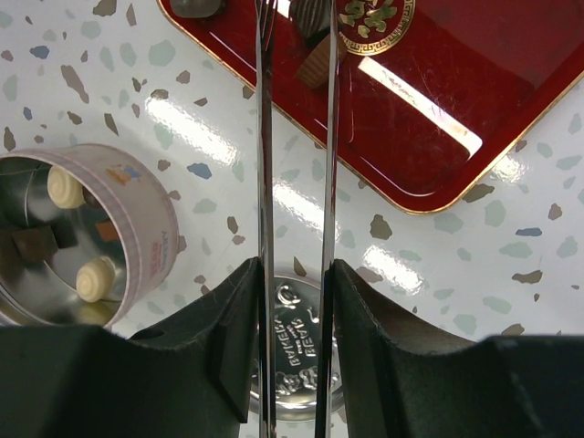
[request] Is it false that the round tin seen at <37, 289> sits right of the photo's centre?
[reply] yes
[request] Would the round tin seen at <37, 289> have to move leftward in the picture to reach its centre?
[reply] no
